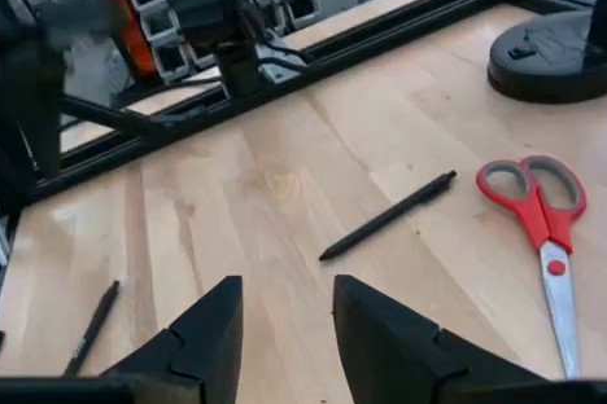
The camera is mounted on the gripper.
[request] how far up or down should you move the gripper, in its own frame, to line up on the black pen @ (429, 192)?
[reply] down: 4.9 cm
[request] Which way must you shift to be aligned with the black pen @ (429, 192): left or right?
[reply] right
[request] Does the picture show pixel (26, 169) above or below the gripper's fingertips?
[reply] above
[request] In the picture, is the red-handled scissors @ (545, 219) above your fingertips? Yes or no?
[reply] yes
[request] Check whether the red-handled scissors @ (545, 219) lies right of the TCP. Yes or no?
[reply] yes
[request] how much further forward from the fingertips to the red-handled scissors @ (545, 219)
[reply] ~19.4 cm
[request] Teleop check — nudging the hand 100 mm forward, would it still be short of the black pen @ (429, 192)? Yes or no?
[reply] yes
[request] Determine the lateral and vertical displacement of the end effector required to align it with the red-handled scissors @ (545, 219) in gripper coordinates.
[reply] right: 21.1 cm / down: 5.1 cm
